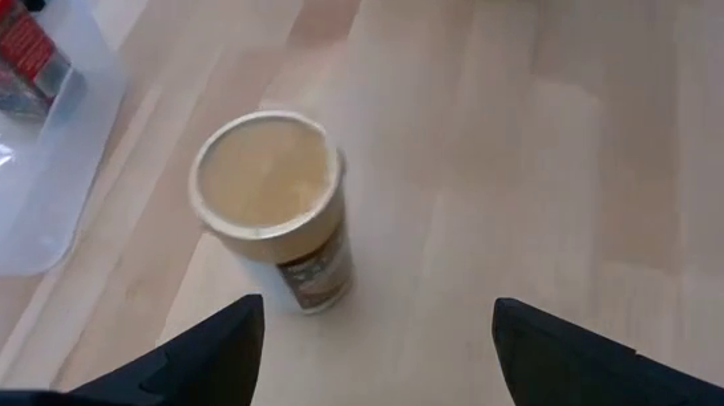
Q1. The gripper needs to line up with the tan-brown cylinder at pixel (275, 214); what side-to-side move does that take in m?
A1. I'd say 0.030 m left.

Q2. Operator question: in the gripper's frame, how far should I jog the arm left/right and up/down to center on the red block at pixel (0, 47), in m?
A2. Move 0.222 m left and 0.081 m up.

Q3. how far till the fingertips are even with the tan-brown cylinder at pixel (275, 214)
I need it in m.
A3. 0.056 m ahead.

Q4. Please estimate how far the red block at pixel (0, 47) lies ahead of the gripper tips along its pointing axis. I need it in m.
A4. I'd say 0.203 m.

